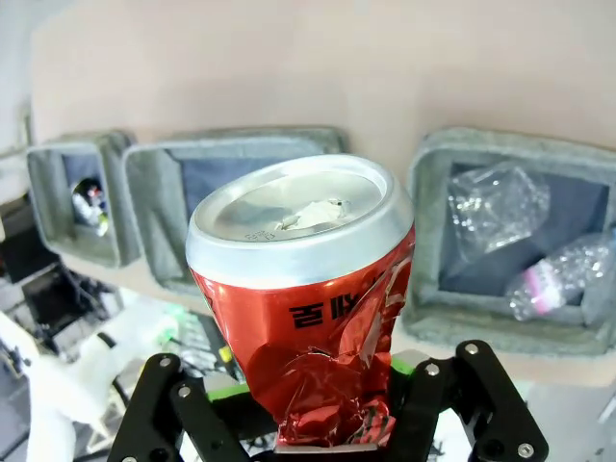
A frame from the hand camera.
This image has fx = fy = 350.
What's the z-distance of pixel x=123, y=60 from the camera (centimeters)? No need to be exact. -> Depth: 47cm.
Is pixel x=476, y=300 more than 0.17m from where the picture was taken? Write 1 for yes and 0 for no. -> 1
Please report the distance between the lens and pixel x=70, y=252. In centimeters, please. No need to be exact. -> Maybe 59cm.
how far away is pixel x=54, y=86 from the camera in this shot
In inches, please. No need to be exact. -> Roughly 22in.
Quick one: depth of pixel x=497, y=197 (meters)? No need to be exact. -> Somewhere near 0.35m.
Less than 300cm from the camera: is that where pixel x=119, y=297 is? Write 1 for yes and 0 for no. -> 1
